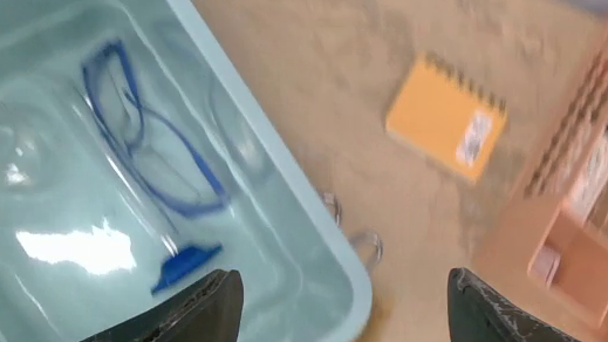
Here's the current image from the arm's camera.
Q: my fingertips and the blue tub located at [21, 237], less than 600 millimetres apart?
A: yes
